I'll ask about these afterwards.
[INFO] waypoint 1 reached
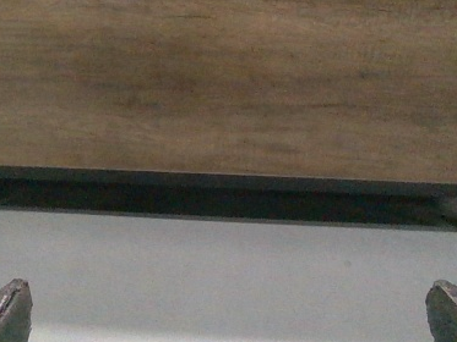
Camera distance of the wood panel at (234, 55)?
0.815 m

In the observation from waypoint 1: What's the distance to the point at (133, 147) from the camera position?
0.901 m

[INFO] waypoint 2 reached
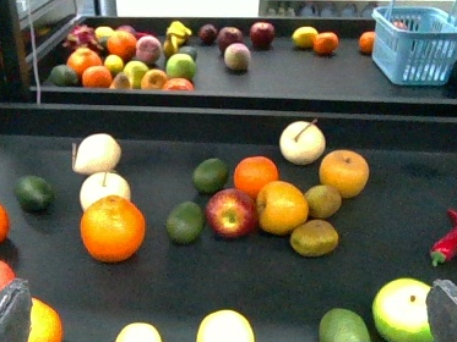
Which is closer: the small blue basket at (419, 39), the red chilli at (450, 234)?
the red chilli

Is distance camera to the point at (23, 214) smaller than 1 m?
yes

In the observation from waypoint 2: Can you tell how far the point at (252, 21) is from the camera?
1.985 m

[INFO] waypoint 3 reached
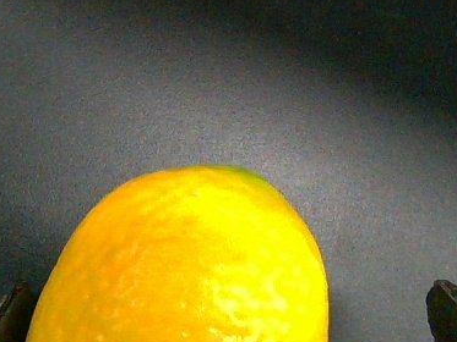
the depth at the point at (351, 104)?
0.158 m

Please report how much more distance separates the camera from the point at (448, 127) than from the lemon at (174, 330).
0.091 m

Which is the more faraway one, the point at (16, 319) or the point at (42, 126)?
the point at (42, 126)

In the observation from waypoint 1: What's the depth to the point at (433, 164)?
0.904 m

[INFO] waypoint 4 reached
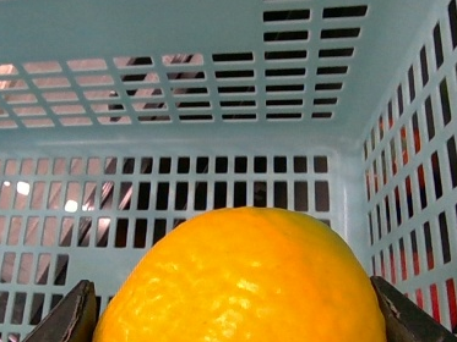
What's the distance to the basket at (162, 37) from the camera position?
0.274 m

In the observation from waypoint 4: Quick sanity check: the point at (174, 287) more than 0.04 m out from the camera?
yes

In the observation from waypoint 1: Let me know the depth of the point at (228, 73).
0.830 m

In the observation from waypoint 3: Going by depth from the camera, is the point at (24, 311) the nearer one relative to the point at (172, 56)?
yes

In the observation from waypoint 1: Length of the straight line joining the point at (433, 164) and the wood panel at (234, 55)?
0.407 m

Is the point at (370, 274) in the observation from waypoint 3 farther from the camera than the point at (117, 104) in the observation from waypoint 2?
no

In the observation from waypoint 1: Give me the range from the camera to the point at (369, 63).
0.821 m

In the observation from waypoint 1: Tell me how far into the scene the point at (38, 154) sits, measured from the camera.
0.915 m

